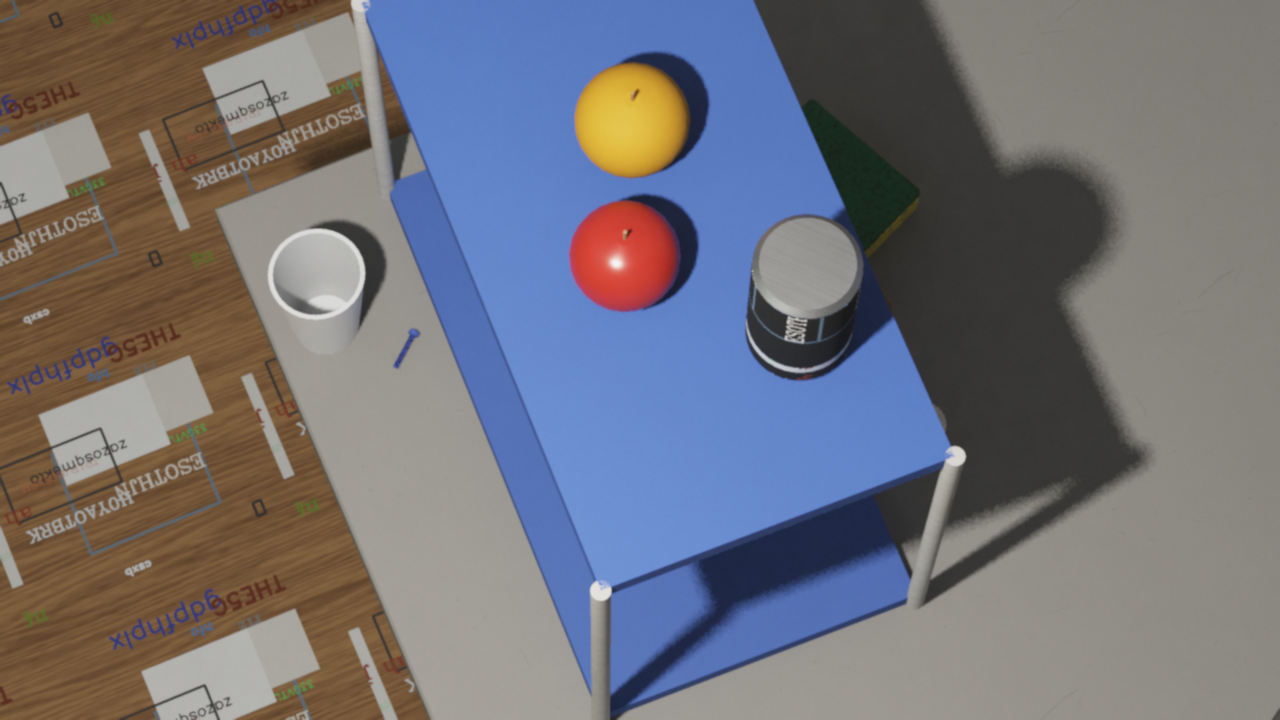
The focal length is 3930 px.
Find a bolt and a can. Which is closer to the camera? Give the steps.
Bolt: at (406, 346), depth ≈ 277.1 cm
Can: at (803, 296), depth ≈ 231.2 cm
Comparison: 231.2 < 277.1
Closer: can
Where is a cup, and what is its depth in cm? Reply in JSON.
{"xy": [319, 288], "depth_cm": 277.4}
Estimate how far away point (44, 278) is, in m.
3.636
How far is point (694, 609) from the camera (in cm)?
269.9
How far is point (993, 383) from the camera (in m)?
2.772
